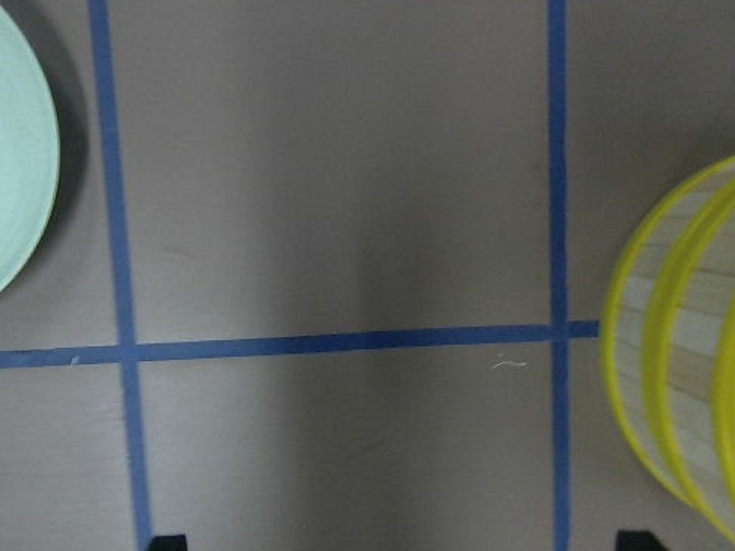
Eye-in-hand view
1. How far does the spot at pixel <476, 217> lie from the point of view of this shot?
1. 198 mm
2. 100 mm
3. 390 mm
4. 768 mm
3
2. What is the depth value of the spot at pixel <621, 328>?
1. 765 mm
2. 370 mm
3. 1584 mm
2
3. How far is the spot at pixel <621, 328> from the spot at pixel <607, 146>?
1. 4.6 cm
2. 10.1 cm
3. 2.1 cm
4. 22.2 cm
2
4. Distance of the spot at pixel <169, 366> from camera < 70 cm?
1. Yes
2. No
1
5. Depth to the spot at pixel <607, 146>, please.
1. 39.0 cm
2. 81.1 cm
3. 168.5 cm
1
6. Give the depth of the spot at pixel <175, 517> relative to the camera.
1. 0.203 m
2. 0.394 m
2
